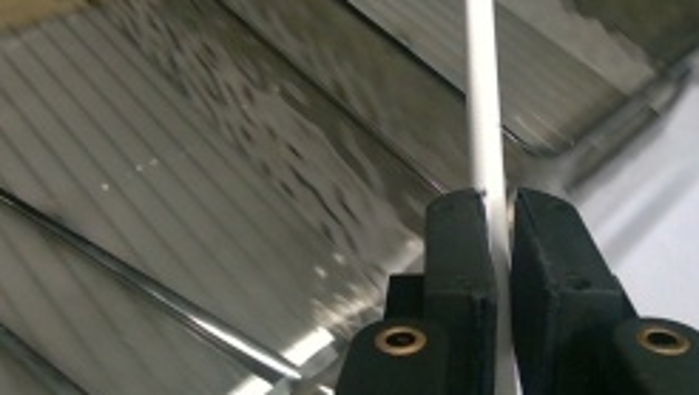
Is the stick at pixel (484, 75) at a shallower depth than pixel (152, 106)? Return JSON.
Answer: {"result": true}
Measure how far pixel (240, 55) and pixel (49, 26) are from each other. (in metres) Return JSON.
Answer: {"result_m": 0.137}
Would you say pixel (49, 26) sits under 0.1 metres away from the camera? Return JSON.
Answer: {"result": false}
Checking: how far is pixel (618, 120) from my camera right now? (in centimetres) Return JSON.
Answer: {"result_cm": 20.4}
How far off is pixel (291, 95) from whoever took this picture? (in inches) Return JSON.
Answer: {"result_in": 8.4}
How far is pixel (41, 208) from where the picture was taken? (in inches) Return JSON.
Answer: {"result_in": 9.9}
